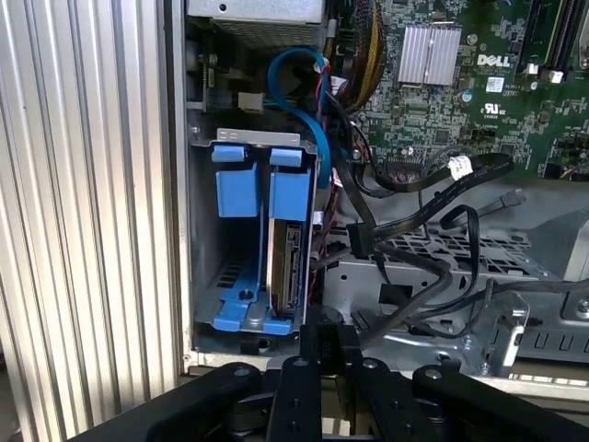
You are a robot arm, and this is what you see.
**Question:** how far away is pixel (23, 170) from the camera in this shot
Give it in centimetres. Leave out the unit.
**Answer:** 36.6

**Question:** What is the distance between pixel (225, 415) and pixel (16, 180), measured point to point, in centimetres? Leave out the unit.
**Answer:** 39.5

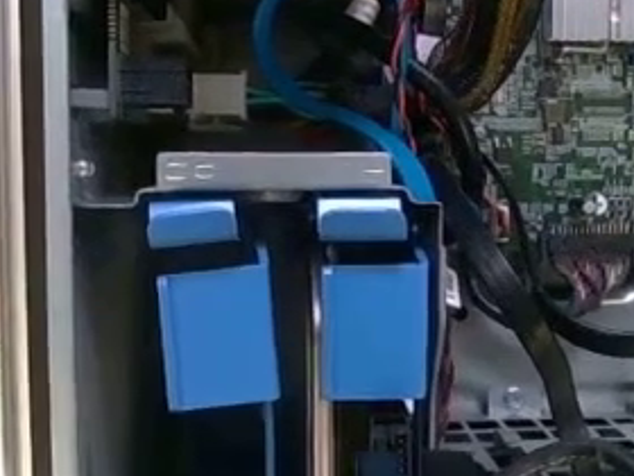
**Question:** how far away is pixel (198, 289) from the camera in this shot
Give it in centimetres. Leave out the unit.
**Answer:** 16.9

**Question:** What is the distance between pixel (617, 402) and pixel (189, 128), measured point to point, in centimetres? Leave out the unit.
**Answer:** 19.8

